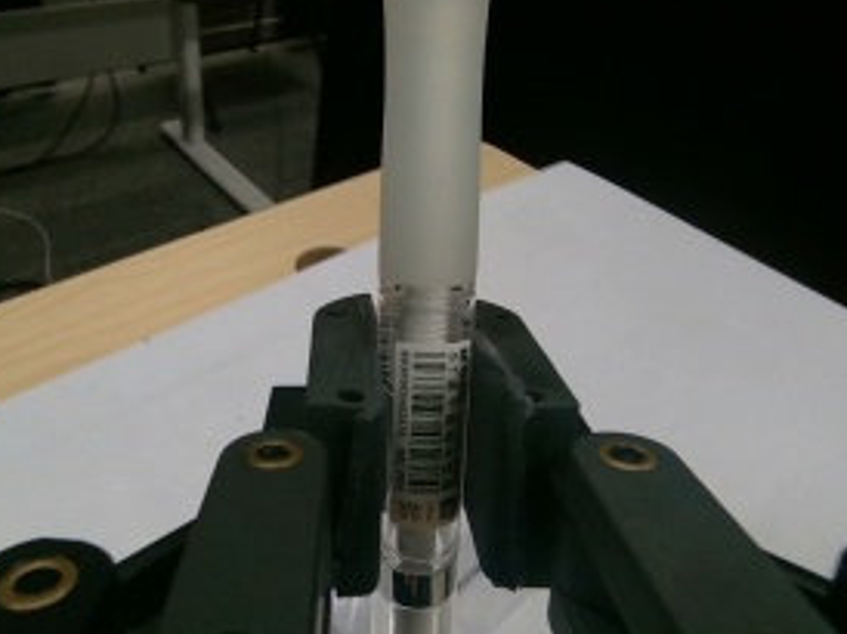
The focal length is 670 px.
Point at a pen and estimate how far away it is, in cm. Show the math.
Position in the image: (421, 295)
Opposite edges: (381, 346), (467, 348)
Size in the image = sqrt((467 - 381)^2 + (348 - 346)^2) = 86 px
True size: about 1.2 cm
Distance = focal length * true size / size in the image = 670 * 1.2 / 86 = 9.3 cm
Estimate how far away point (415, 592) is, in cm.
10.7
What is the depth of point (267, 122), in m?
2.001
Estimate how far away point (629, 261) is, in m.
0.478
